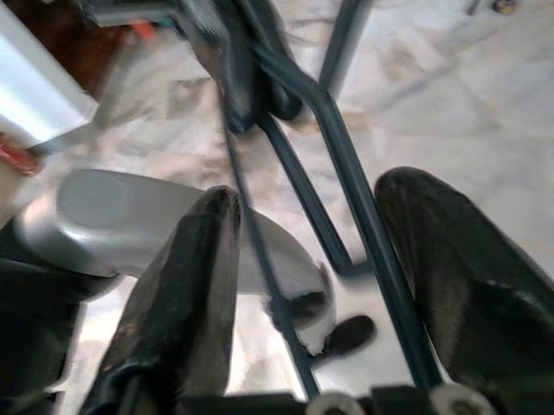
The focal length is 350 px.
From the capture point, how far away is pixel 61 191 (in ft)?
0.822

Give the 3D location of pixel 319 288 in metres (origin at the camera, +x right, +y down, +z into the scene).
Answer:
(0.047, 0.094, 0.394)

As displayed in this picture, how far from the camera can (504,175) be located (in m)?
0.860

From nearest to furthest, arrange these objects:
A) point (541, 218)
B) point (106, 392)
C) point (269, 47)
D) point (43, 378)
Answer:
1. point (106, 392)
2. point (269, 47)
3. point (43, 378)
4. point (541, 218)

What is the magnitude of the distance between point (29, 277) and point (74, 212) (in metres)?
0.050

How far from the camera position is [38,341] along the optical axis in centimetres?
20.4

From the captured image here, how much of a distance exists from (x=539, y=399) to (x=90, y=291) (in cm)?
28.1

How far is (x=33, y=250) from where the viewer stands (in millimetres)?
242

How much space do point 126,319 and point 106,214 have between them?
20.8cm

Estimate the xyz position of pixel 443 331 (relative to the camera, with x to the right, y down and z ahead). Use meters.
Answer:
(0.033, 0.025, 0.069)

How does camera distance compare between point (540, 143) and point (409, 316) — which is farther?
point (540, 143)

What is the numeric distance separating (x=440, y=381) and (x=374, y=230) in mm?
34

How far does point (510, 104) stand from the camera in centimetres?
96.0

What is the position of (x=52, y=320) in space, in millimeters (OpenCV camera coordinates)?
(-142, 73, 219)

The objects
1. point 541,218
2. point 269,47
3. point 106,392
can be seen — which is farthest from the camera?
point 541,218

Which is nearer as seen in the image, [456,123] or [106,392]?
[106,392]

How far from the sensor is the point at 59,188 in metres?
0.254

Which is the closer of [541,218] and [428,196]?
[428,196]

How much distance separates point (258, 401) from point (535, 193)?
0.982 m

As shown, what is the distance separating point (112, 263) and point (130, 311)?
0.709ft

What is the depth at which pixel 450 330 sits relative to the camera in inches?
2.65

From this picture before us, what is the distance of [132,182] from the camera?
0.275 metres

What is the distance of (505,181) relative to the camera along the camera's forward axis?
853 millimetres
